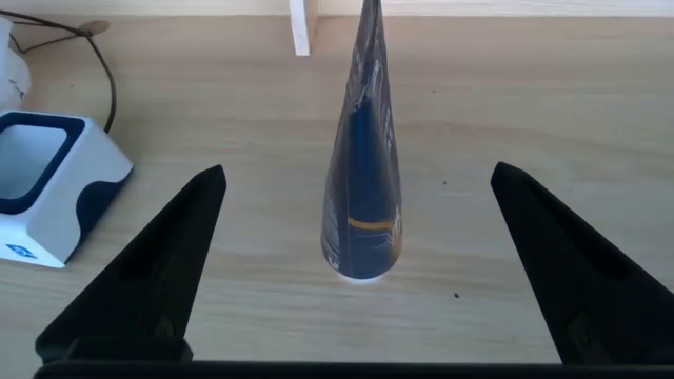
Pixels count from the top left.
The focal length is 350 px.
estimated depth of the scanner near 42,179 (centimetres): 25.8
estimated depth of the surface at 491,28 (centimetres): 44.4
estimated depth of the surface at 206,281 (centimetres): 27.0
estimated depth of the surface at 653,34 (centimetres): 41.7
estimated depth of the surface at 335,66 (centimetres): 41.8
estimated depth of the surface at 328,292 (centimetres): 26.1
